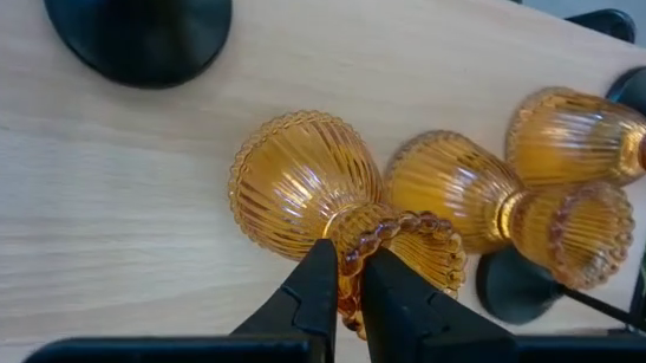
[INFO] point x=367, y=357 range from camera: 210 mm.
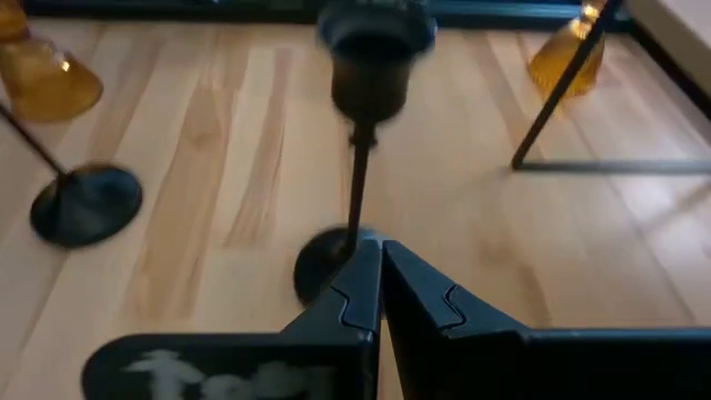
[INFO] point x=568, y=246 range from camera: 257 mm.
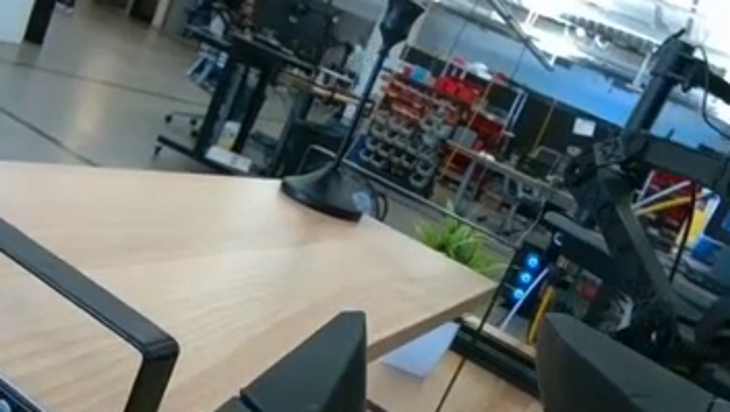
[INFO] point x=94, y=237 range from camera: 298 mm.
